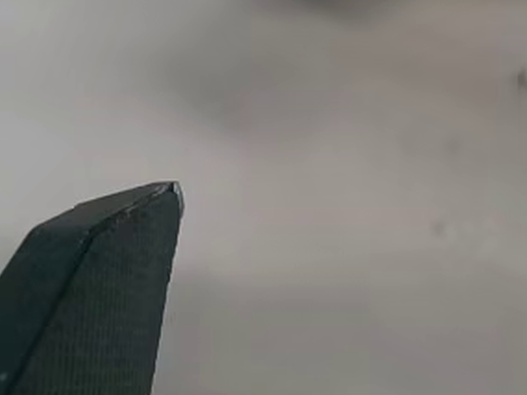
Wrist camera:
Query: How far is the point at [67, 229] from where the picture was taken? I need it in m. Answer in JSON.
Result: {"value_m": 0.079}
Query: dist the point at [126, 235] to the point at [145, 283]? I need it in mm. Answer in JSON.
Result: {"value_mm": 8}
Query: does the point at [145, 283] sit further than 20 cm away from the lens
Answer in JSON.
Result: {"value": false}
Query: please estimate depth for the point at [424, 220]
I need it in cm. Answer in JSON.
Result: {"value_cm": 17.1}
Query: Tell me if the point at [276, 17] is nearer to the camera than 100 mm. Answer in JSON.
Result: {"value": false}
